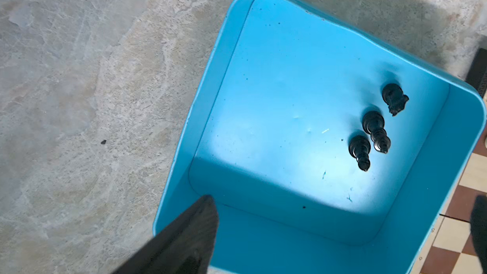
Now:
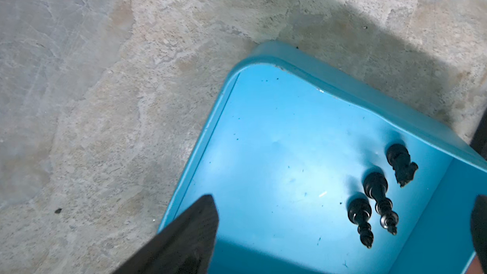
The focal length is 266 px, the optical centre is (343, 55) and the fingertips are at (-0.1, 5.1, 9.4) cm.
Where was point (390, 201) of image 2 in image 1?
[384, 129]
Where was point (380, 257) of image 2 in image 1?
[382, 191]
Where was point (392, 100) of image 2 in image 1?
[383, 39]
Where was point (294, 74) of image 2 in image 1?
[292, 2]
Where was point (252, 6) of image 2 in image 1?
out of view
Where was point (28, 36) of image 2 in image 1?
out of view
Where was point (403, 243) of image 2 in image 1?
[403, 179]
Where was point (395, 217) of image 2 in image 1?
[388, 143]
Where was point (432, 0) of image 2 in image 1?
out of view
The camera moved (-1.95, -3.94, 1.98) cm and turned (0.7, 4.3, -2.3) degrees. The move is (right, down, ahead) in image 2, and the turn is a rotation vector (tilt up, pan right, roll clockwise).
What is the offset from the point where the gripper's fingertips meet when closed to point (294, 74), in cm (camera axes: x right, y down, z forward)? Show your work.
Same point in image 1: (292, 2)
Lens distortion: small
With the camera's turn undone = (292, 2) rotated by (-0.7, -4.3, 2.3) degrees = (273, 2)
Parallax in y = 2 - 74 = -72 px
Pixels from centre = 2 - 55 = -53 px
Depth = (focal length × move down - pixels from centre × move ahead) / parallax = (266 × (-3.94) - (-53) × 1.98) / (-72) = (-1048.04 - (-104.94)) / (-72) = -943.1 / (-72) = 13.1 cm
Right of the camera = (x - centre x) × depth / focal length = (294 - 343) × 13.1 / 266 = -2.4 cm
Down from the camera = (y - centre y) × depth / focal length = (74 - 55) × 13.1 / 266 = 0.9 cm
From the fingertips = (right, down, depth) - fingertips = (-2.4, 0.9, 13.1) - (-0.1, 5.1, 9.4) = (-2.3, -4.2, 3.7) cm
Between the fingers? no
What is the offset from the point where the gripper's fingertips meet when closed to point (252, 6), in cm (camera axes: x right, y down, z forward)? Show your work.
Same point in image 1: out of view, so can't triangulate
Depth by eye ≈ 18.0 cm
Right of the camera ≈ -6.2 cm
Down from the camera ≈ -3.1 cm
From the fingertips = (right, down, depth) - fingertips = (-6.2, -3.1, 18.0) - (-0.1, 5.1, 9.4) = (-6.1, -8.2, 8.6) cm
Between the fingers? no
